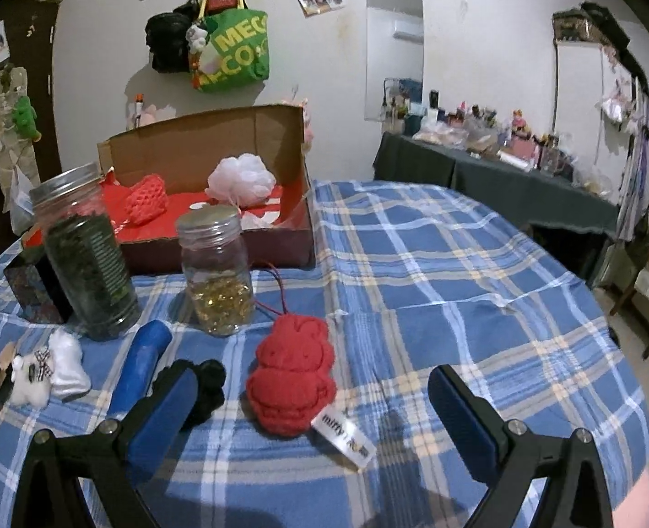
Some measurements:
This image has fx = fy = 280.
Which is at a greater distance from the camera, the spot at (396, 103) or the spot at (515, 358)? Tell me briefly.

the spot at (396, 103)

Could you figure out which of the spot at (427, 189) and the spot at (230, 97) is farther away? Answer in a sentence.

The spot at (230, 97) is the farther one.

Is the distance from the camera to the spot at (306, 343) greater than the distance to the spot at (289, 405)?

Yep.

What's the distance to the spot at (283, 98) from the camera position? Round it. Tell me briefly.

Approximately 1.11 meters.

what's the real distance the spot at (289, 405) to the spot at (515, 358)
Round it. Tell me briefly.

Around 0.15 meters.

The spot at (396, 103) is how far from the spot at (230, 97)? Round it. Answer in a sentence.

That's roughly 0.76 meters.

